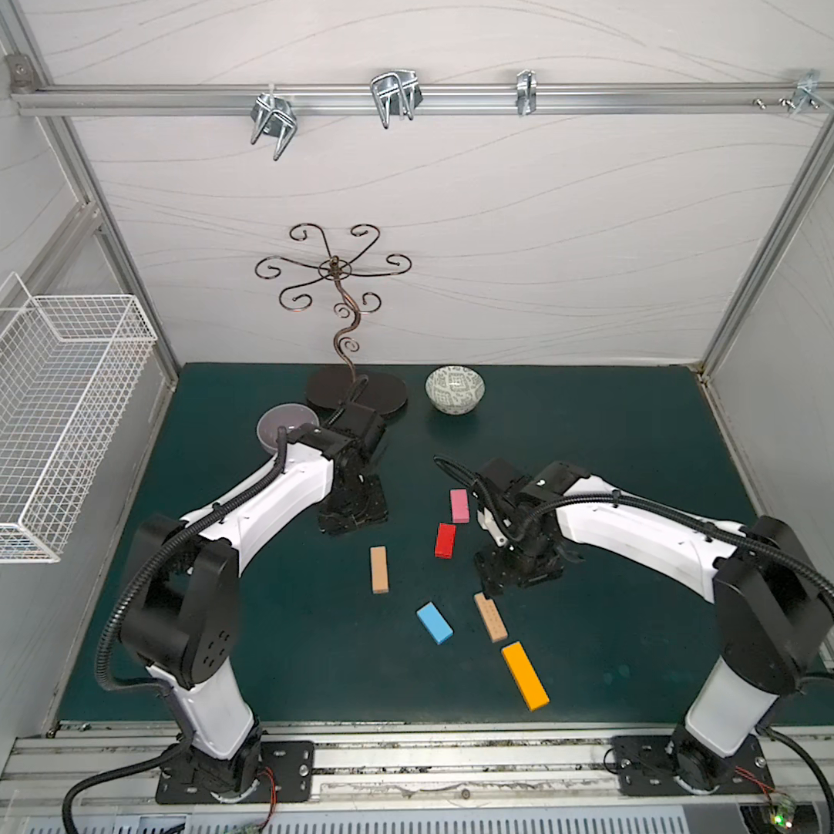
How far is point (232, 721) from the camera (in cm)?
61.6
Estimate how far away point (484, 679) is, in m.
0.833
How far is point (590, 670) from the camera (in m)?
0.836
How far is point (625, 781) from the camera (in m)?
0.742
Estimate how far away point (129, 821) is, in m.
0.720
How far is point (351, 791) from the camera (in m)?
0.738
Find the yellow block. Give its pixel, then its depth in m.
(534, 695), 0.808 m
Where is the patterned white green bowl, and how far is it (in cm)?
(453, 389), 118.9 cm
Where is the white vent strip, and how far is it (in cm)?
(379, 827), 71.6 cm
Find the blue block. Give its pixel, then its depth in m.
(436, 624), 0.872 m
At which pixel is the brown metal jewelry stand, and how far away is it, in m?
(378, 392), 1.179 m
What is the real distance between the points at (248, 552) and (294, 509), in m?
0.085
